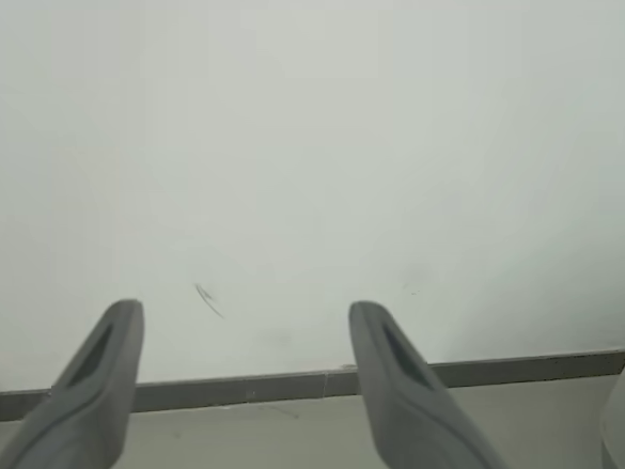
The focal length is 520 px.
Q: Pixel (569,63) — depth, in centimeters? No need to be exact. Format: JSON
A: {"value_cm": 61}
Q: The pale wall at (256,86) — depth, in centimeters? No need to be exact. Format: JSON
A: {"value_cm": 56}
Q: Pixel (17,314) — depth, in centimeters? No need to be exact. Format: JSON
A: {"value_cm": 61}
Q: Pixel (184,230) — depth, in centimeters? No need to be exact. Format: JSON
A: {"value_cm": 61}
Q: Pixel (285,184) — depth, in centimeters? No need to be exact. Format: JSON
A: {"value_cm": 61}
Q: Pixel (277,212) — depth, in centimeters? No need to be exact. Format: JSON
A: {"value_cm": 63}
